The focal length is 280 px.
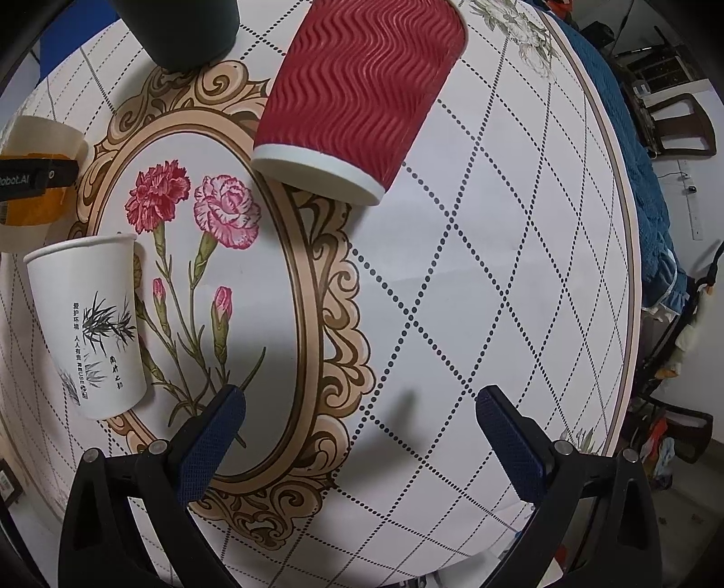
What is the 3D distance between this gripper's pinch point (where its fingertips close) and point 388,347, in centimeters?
3.5

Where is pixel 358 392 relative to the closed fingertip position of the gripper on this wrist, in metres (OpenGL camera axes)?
(-0.002, -0.014, -0.030)

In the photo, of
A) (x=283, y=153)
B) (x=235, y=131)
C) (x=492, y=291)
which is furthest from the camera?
(x=492, y=291)

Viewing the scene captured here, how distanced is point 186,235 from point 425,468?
219 millimetres

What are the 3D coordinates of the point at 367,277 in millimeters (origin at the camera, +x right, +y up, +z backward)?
(4, 16, -151)

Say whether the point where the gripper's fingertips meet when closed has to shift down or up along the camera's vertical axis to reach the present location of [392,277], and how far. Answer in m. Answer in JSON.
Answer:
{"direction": "up", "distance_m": 0.053}

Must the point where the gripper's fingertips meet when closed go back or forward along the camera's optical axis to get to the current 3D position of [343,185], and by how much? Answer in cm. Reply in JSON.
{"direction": "back", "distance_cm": 2.9}

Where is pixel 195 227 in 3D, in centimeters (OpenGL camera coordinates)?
(-9.2, 4.4, -13.1)

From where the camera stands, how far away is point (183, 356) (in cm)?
13.8

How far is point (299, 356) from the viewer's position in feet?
0.493

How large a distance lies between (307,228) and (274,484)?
0.552 feet

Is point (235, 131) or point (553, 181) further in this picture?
point (553, 181)

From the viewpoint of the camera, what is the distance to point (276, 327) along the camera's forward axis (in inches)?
5.76

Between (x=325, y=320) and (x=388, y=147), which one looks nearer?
(x=388, y=147)

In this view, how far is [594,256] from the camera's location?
0.183 meters

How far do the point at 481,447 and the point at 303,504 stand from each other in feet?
0.463

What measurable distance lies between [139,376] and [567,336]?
0.988ft

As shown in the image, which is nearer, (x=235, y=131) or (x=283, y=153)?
(x=283, y=153)

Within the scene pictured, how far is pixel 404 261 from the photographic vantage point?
6.05 inches

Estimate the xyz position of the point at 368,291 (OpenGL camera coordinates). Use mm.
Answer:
(4, 8, -152)

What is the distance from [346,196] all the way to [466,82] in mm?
146

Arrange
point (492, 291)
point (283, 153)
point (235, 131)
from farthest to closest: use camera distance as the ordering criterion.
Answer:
point (492, 291) → point (235, 131) → point (283, 153)

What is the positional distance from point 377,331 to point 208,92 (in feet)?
0.626

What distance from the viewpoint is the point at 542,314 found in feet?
0.577

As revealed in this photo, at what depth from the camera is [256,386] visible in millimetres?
148

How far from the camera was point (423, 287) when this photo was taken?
0.516 ft

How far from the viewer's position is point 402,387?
0.163 meters
